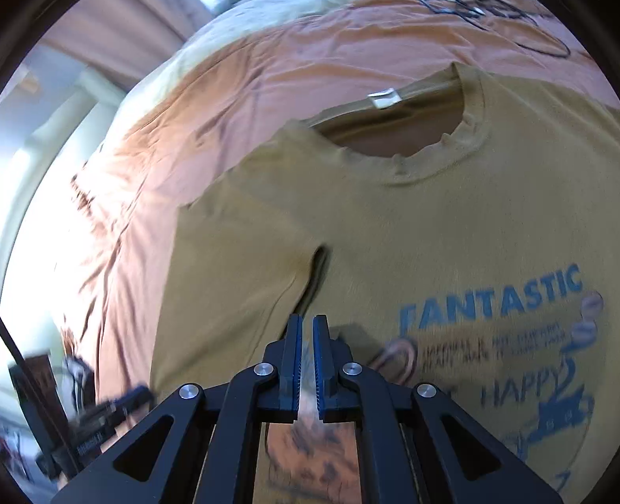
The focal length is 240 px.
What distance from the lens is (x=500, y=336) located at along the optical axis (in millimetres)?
96

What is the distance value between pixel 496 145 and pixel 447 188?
6.0 cm

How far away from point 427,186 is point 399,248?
48 mm

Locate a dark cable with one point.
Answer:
(551,55)

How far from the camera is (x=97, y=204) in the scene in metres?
0.581

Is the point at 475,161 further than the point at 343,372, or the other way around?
the point at 475,161

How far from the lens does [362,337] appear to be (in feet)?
0.442

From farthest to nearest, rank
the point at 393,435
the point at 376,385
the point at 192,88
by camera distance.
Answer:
the point at 192,88 > the point at 376,385 > the point at 393,435

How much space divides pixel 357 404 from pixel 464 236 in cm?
11.4

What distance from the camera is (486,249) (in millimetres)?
119

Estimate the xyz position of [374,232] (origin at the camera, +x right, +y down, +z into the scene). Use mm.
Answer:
(42, -13, 157)

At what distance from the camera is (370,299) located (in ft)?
0.465

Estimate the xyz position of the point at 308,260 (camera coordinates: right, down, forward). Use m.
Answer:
(-0.001, 0.006, 0.166)

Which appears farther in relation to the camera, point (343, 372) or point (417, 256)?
point (417, 256)

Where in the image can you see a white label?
(384, 99)

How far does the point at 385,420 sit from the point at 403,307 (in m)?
0.084

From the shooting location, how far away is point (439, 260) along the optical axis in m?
0.132

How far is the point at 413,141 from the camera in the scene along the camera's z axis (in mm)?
171

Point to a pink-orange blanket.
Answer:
(269,73)

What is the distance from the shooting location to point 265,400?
0.069m
